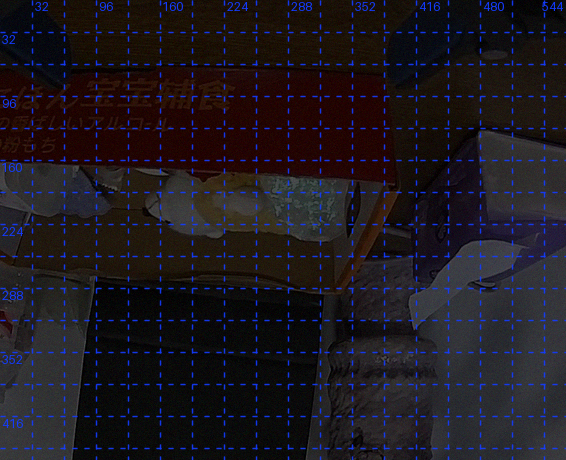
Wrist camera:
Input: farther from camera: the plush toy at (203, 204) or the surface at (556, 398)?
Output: the surface at (556, 398)
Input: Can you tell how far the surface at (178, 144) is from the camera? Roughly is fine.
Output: approximately 245 mm
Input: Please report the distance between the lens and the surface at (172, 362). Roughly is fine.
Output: approximately 511 mm
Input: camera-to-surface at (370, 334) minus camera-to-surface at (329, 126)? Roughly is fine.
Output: approximately 308 mm
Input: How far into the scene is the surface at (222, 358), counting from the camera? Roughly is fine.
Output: approximately 521 mm
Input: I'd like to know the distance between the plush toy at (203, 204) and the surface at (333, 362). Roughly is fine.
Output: approximately 330 mm
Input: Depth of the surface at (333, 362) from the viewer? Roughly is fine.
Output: approximately 577 mm
